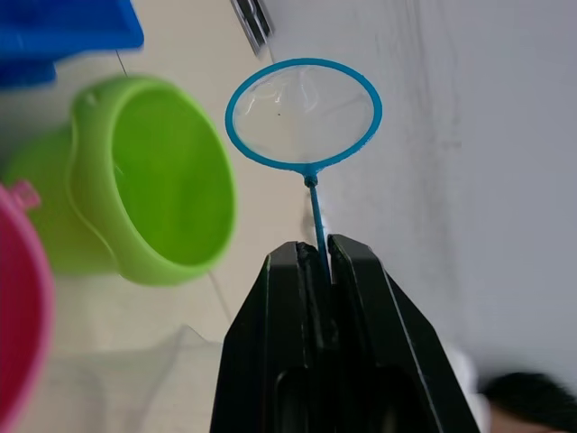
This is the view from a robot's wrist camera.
<question>Of the surface at <206, 130> and the surface at <351, 242>, which one is farther from the camera?</question>
<answer>The surface at <206, 130>.</answer>
<question>Of the surface at <206, 161> and the surface at <178, 271>, which one is farther from the camera?</question>
<answer>The surface at <206, 161>.</answer>
<question>what is distance of the surface at <104, 222> to the camera</question>
<answer>0.161 metres.</answer>
<question>At what distance from the camera does the surface at <312, 96> appear?</question>
<answer>0.173 metres.</answer>
<question>What distance separates the surface at <297, 161> from the camera?</question>
<answer>0.157 metres.</answer>
<question>Can you estimate how far the surface at <178, 271> is from the surface at <312, 96>?</question>
<answer>0.115 metres.</answer>
<question>Using depth, how far is the surface at <206, 161> from the surface at <206, 130>?</question>
<answer>0.021 metres.</answer>
